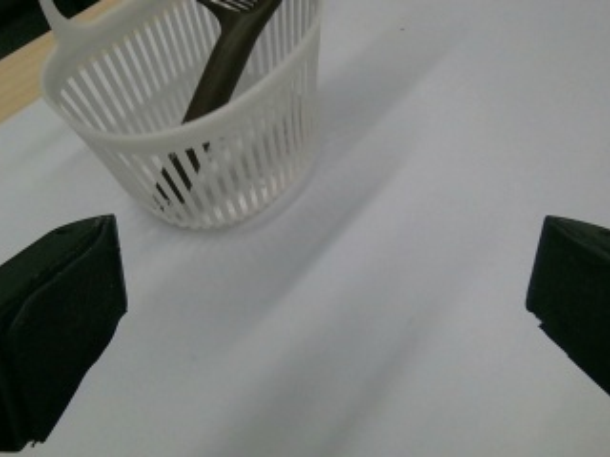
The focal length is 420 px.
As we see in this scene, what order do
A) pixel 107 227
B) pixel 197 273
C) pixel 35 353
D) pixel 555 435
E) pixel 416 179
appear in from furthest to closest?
pixel 416 179 → pixel 197 273 → pixel 555 435 → pixel 107 227 → pixel 35 353

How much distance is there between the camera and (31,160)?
27.4cm

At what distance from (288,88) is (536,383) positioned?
18.1 cm

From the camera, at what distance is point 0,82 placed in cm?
34.0

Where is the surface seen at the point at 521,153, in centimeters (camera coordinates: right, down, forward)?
(13.7, -4.8, 26.3)

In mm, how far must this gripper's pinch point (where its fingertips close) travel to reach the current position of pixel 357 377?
114

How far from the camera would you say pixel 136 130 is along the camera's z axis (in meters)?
0.24

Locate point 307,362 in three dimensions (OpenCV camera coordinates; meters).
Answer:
(0.001, 0.066, 0.204)

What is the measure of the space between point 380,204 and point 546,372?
0.12m

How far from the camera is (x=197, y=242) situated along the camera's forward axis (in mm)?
238

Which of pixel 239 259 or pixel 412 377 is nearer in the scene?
pixel 412 377

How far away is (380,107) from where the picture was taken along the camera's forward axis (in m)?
0.28

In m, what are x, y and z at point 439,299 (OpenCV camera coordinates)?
(0.070, 0.037, 0.218)

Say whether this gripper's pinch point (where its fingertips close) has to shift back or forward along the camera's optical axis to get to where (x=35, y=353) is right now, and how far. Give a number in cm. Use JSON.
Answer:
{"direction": "back", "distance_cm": 4.9}

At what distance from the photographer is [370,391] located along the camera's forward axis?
0.646ft

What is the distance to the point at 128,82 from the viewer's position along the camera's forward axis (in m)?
0.22

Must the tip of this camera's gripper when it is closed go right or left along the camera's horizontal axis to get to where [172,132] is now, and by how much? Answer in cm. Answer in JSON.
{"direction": "left", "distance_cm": 5.9}

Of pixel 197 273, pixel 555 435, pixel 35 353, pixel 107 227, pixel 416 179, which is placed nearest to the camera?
pixel 35 353

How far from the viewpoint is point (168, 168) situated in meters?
0.18

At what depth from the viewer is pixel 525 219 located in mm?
240

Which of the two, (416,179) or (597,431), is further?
(416,179)

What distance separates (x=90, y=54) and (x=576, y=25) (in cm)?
34.3

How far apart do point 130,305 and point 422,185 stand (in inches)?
7.13

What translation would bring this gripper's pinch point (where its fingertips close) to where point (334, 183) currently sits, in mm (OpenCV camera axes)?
(10, -30, 144)

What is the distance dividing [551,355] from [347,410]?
0.10 meters

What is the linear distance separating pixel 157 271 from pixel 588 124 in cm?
28.7

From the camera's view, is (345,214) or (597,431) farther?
(345,214)
